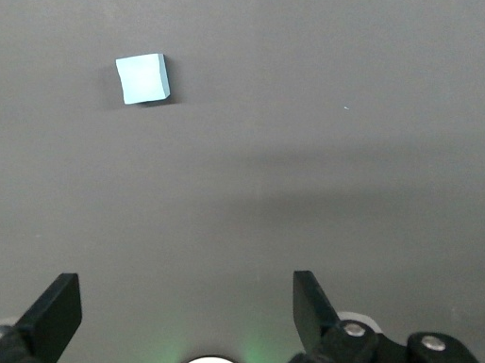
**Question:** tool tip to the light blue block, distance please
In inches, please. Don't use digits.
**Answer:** fifteen inches

